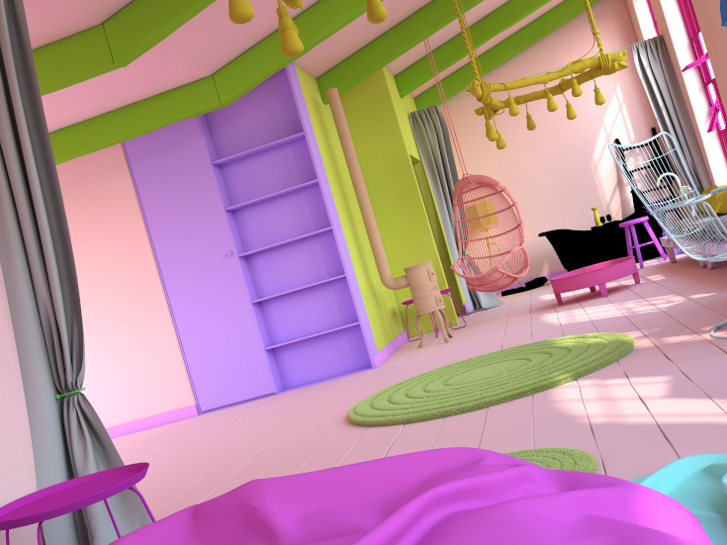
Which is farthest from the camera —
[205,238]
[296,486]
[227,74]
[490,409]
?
[205,238]

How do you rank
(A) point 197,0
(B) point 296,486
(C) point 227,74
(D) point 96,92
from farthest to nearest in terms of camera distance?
(C) point 227,74 > (D) point 96,92 > (A) point 197,0 > (B) point 296,486

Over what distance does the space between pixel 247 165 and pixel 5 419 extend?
5343 millimetres

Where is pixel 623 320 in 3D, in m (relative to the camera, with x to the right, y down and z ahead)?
(1.97, 0.37, 6.72)

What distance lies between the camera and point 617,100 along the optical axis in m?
13.0

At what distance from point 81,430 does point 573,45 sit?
10947mm

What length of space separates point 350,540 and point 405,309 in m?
8.63

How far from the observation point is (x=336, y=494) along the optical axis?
6.80 ft

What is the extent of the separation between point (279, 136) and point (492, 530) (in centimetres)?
727

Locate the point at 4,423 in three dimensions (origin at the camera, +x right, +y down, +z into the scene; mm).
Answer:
(-1480, 624, 3587)

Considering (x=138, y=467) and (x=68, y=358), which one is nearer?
(x=138, y=467)

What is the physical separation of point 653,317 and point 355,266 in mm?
3183

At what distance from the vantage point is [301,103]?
841cm

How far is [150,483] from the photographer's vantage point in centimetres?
554

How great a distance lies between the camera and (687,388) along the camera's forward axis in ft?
13.1

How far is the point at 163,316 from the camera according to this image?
28.4ft

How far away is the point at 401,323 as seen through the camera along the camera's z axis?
33.9 feet

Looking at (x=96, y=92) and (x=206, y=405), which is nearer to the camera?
(x=96, y=92)

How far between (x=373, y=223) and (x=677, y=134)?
4.49m

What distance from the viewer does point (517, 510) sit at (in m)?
1.74

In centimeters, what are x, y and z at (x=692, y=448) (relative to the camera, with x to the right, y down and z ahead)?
(115, 61, 310)

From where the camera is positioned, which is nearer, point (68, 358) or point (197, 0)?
point (68, 358)

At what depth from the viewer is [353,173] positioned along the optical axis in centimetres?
900
